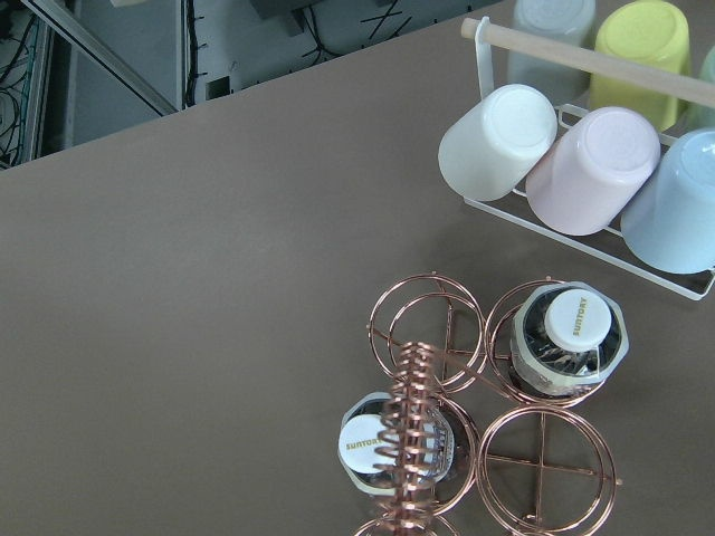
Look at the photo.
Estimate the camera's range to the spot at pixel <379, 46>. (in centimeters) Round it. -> 62 cm
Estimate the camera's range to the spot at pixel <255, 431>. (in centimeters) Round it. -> 52 cm
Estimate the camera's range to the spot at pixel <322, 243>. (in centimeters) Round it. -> 56 cm
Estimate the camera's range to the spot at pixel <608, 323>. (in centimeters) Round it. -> 28 cm
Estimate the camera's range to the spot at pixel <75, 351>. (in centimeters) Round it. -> 62 cm
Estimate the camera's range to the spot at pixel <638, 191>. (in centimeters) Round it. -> 36 cm
